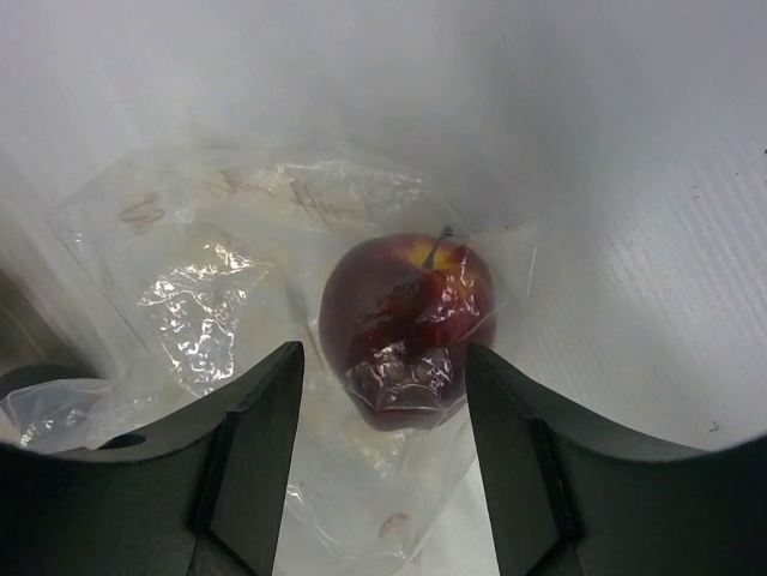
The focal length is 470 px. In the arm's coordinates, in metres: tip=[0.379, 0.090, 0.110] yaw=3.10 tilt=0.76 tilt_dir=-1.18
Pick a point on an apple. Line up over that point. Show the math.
Apple: at (409, 299)
Where the gripper would land: (415, 327)
Error right in the image ≈ -0.003 m
Error up in the image ≈ 0.011 m
Image right, in the arm's axes = (cos(yaw), sin(yaw)) = (cos(3.10), sin(3.10)) = (-0.999, 0.042)
Image up, in the arm's axes = (-sin(yaw), cos(yaw)) = (-0.042, -0.999)
Move = error right · image right + error up · image up = -0.003 · (-0.999, 0.042) + 0.011 · (-0.042, -0.999) = (0.003, -0.011) m
New position = tip + move = (0.379, 0.090) + (0.003, -0.011) = (0.382, 0.079) m
Distance to move = √(0.003² + (-0.011)²) = 0.011 m
Lined up to begin with (within 0.02 m)? 0.011 < 0.02, so yes
